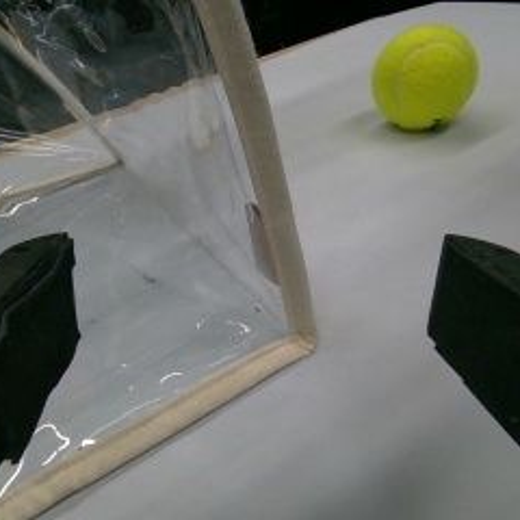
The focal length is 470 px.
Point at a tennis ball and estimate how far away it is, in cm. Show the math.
Position in the image: (425, 68)
Opposite edges: (390, 42), (457, 110)
Span in the image = sqrt((457 - 390)^2 + (110 - 42)^2) = 95 px
Real span ≈ 6.2 cm
Distance = focal length * real span / span in the image = 470 * 6.2 / 95 = 30.7 cm
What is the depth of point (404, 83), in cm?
30.1
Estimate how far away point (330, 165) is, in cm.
31.3
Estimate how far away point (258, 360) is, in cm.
18.6
